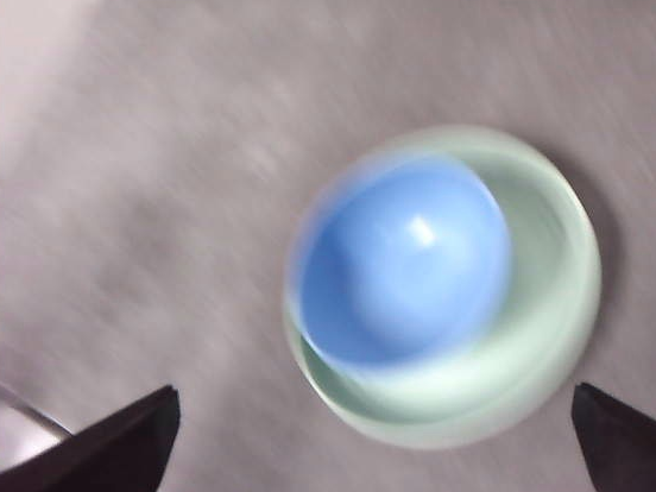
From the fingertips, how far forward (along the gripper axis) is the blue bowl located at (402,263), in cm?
23.0 cm
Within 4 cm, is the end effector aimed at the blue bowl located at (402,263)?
no
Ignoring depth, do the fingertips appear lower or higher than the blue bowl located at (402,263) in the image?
lower
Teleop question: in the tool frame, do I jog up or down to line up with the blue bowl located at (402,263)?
down
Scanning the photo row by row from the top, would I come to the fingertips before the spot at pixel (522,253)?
no
